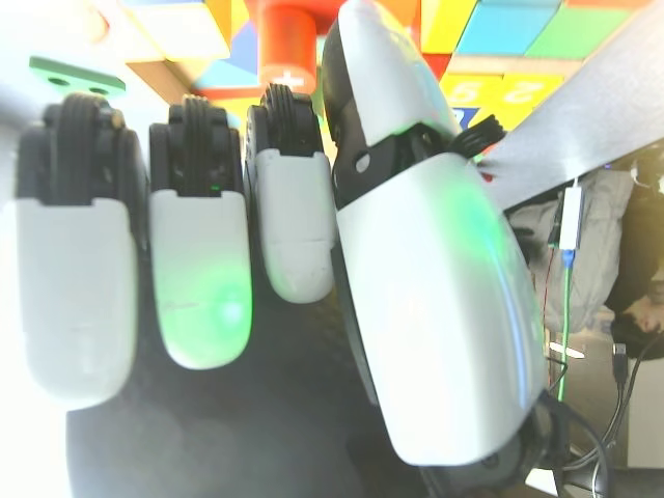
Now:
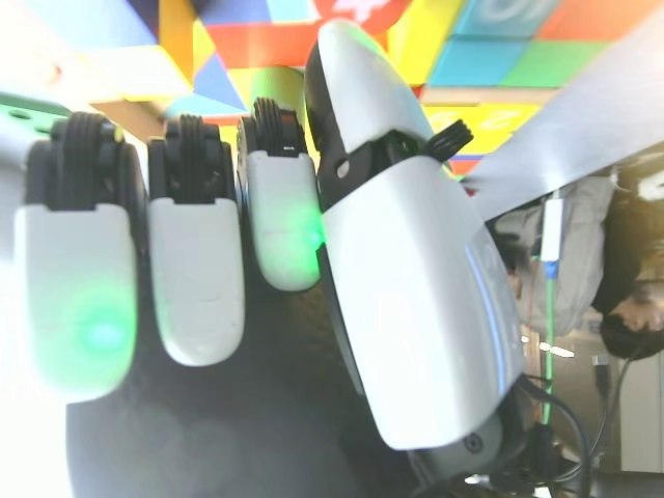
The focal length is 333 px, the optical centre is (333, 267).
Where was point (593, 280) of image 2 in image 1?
[608, 278]
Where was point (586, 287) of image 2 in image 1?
[600, 285]
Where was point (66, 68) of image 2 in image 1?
[114, 24]
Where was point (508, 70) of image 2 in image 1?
[535, 38]
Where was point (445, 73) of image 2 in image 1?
[471, 39]
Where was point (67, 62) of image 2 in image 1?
[116, 19]
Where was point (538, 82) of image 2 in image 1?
[564, 52]
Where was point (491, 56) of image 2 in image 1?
[519, 23]
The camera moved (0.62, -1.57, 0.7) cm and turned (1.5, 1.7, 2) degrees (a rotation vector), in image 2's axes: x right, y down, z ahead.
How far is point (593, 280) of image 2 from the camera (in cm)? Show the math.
Same point in image 1: (608, 278)
Lens distortion: too large to triangulate
Depth by eye ~ 139.3 cm
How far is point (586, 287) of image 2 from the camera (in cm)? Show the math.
Same point in image 1: (600, 285)
Lens distortion: too large to triangulate
Depth by eye ~ 139.2 cm
